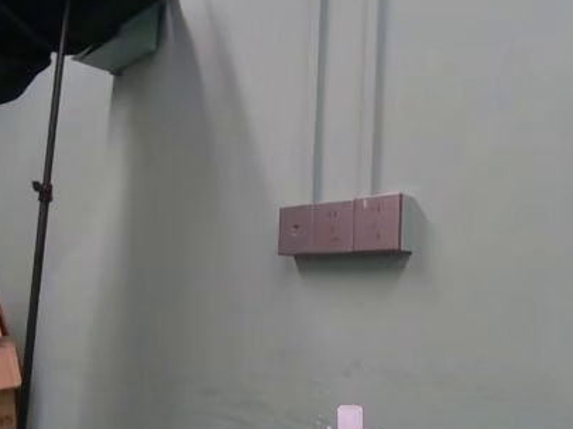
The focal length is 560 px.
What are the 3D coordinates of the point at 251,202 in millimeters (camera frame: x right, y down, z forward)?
(-68, -23, 1130)

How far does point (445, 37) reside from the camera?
0.853 m

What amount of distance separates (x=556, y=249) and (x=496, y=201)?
0.350 ft

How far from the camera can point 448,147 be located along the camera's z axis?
2.689 feet

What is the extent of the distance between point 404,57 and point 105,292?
103.7 cm

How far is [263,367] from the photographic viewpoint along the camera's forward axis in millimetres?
1034

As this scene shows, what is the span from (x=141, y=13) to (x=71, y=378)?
1.036m

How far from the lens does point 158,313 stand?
131.8 centimetres

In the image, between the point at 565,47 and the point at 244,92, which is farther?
the point at 244,92

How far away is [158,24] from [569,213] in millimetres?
1193

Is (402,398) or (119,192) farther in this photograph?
(119,192)

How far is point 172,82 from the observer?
1422mm

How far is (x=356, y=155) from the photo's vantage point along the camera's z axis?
0.944 m

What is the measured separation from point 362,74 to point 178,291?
63.9 cm

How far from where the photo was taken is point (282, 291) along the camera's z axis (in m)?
1.026

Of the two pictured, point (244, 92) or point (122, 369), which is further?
point (122, 369)

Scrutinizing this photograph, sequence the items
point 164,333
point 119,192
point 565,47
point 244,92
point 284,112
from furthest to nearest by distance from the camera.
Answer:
1. point 119,192
2. point 164,333
3. point 244,92
4. point 284,112
5. point 565,47

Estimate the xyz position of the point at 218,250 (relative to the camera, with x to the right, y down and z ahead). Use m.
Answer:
(-0.144, 0.078, 1.186)

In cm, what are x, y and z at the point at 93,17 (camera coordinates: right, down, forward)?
(-44.1, -45.1, 132.9)

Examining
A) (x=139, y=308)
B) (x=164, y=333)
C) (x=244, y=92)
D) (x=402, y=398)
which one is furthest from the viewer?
(x=139, y=308)

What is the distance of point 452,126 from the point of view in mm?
820

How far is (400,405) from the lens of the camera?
2.647ft

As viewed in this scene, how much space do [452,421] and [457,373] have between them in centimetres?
6.7
